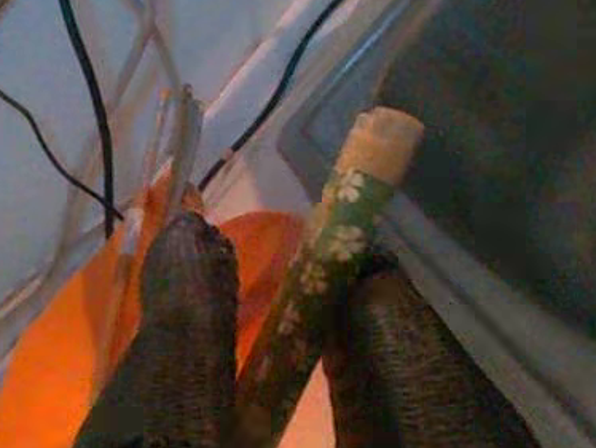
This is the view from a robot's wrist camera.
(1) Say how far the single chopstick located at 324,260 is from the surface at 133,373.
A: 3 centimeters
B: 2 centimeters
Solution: A
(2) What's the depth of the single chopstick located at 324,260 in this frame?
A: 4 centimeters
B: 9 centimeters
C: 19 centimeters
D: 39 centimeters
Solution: B
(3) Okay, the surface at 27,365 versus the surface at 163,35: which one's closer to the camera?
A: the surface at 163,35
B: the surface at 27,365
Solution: B
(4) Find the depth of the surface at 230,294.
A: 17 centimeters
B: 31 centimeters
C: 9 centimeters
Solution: C
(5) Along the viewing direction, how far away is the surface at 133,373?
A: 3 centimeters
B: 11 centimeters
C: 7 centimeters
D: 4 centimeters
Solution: C
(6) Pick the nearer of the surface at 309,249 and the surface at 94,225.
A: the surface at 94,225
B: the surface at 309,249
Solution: B
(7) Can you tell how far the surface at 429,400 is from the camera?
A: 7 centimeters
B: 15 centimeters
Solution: A
